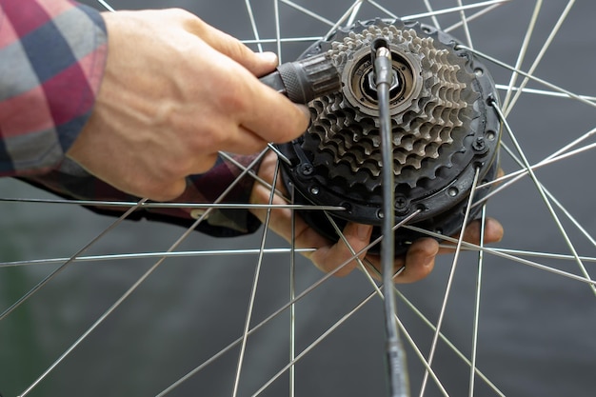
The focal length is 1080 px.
distance the metal spoke @ x=544, y=195 to the spot at pixel x=16, y=113 - 31.9cm.
real distance the spot at pixel x=484, y=114 to the spot at pixel x=74, y=84 - 26.1cm.
camera-to-spot at pixel x=170, y=186 distance - 59.8cm.
depth reading for the metal spoke @ x=544, y=195 - 66.5cm.
